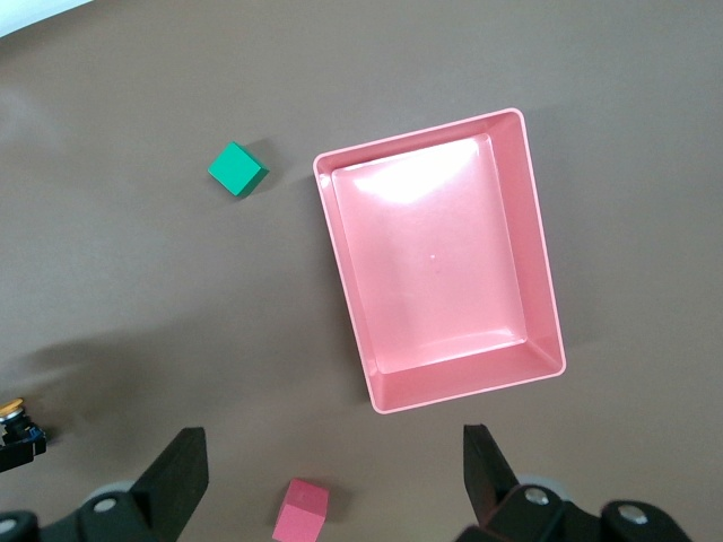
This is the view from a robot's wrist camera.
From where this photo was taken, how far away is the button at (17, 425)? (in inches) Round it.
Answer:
It's roughly 24 inches from the lens.
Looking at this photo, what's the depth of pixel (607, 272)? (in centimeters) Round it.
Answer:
Roughly 61 centimeters from the viewpoint.
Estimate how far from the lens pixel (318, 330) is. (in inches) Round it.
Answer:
25 inches from the camera.
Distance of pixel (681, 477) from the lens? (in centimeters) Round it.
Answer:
Maybe 66 centimeters.
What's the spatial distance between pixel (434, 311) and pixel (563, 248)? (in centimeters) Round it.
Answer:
They're about 20 centimeters apart.
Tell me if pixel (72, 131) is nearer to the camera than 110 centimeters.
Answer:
yes
